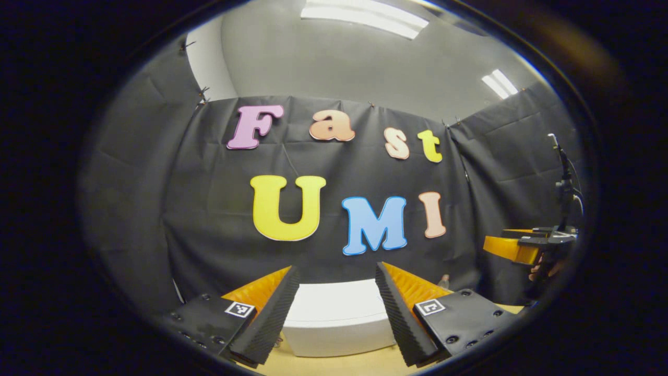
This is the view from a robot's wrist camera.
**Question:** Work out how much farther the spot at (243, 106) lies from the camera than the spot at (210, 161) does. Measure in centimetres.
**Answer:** 13.6 centimeters.

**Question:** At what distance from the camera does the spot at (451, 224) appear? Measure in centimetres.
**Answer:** 88.2 centimeters.

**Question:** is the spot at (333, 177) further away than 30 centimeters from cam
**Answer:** Yes.

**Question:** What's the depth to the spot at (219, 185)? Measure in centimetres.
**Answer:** 66.7 centimeters.

